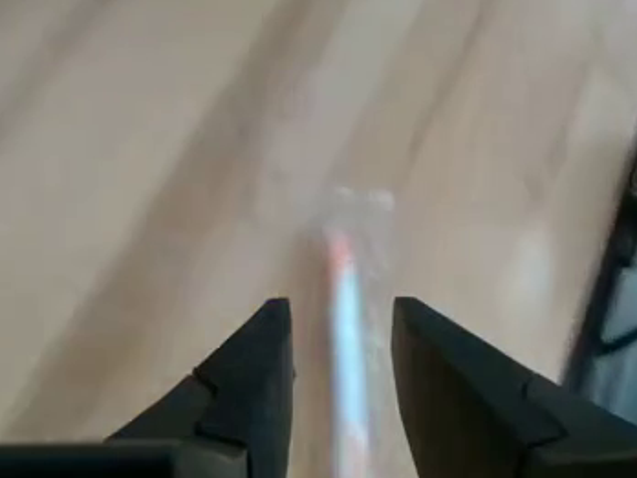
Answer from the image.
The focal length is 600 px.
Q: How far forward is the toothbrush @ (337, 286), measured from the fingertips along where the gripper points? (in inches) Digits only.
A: 3.1
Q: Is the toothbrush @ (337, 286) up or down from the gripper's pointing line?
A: down
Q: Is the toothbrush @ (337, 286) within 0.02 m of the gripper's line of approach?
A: no
